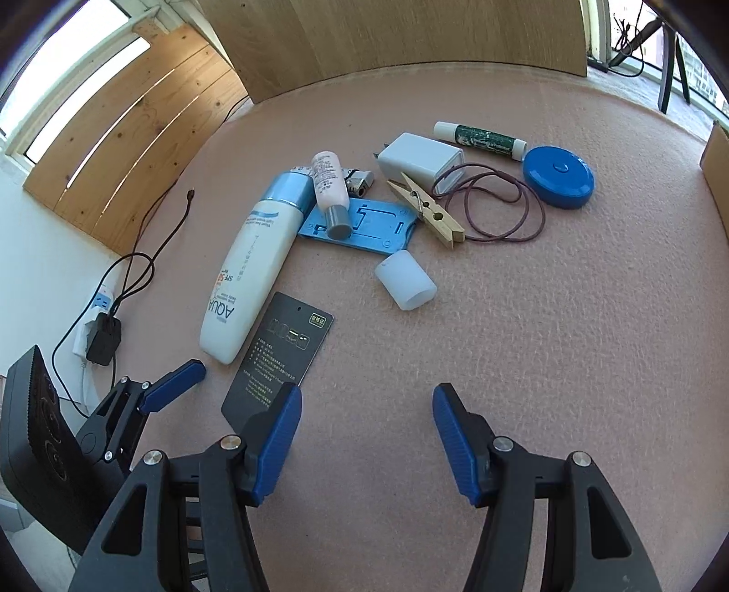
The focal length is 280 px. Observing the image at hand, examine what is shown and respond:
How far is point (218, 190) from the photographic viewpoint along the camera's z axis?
284mm

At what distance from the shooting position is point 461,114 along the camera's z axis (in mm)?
189

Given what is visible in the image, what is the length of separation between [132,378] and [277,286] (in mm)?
228

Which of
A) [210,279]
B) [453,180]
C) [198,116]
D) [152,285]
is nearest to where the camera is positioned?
[453,180]

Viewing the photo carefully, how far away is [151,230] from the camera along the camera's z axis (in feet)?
1.130

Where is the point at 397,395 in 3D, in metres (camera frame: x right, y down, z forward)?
(0.015, 0.039, 0.133)

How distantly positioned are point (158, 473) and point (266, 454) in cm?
3.5

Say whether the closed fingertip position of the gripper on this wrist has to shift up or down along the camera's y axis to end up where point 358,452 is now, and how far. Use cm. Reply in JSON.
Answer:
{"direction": "down", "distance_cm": 3.2}

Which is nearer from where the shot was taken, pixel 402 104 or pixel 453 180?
pixel 453 180

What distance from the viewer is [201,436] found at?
0.168m

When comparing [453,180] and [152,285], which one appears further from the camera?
[152,285]

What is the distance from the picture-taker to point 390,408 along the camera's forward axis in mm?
132

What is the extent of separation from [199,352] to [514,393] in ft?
0.713

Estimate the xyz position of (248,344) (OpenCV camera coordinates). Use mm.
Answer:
(-79, 20, 177)

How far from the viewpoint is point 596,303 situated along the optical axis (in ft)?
0.358

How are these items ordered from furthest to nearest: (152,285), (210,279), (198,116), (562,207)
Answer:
1. (198,116)
2. (152,285)
3. (210,279)
4. (562,207)

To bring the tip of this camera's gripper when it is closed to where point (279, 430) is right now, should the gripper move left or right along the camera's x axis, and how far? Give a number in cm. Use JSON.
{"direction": "left", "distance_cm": 3.1}

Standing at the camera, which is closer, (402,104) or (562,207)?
(562,207)

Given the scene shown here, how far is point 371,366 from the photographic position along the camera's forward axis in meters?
0.142

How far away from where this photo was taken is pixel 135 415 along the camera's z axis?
0.439ft

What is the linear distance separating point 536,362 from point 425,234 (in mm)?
94

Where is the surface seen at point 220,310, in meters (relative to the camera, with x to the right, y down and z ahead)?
(-0.096, -0.004, 0.168)

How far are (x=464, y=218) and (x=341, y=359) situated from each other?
0.356 ft

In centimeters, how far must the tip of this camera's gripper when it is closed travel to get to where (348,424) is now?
2.2

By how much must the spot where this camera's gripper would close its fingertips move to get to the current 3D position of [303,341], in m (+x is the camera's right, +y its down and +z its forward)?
(-0.038, -0.021, 0.032)

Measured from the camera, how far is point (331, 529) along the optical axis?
0.117 meters

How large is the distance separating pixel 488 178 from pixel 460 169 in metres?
0.019
